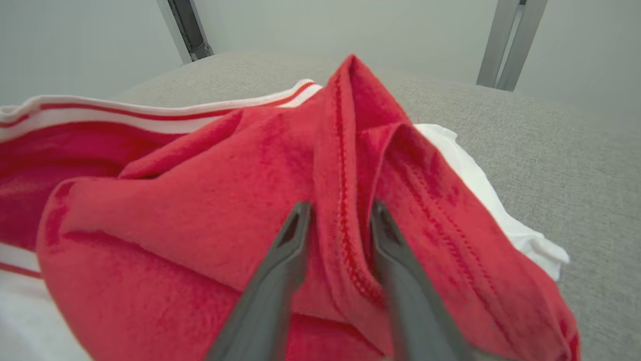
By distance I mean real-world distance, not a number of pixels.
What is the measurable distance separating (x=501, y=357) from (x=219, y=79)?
411 mm

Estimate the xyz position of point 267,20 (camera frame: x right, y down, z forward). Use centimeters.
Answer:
(-15.7, -47.8, 82.0)

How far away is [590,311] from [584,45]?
0.550m

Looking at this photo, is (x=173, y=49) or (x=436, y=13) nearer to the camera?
(x=436, y=13)

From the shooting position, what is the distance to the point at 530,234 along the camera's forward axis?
0.467ft

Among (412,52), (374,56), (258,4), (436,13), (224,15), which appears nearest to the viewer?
(436,13)

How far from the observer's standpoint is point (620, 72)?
1.420ft

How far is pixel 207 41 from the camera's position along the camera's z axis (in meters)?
1.046

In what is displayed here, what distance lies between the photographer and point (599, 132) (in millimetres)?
229

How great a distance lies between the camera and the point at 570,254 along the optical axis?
0.472 feet

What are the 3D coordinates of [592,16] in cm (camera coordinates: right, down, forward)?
(45.0, -27.3, 41.8)

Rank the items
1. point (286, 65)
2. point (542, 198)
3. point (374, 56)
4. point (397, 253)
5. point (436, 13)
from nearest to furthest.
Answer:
point (397, 253) → point (542, 198) → point (286, 65) → point (436, 13) → point (374, 56)

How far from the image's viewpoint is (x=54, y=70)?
63.4 cm

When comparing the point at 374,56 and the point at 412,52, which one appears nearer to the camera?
the point at 412,52

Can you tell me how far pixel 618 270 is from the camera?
134 mm

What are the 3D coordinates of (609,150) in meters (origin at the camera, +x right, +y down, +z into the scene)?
(0.236, -0.024, 0.207)

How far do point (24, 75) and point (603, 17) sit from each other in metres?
1.143

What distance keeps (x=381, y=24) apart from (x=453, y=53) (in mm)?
179

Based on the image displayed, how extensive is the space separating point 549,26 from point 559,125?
1.211ft

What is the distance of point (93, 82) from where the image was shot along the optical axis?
70.3cm

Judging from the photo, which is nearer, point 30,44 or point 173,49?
point 30,44

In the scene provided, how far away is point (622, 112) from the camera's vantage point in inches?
18.10

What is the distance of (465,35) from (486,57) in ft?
0.206
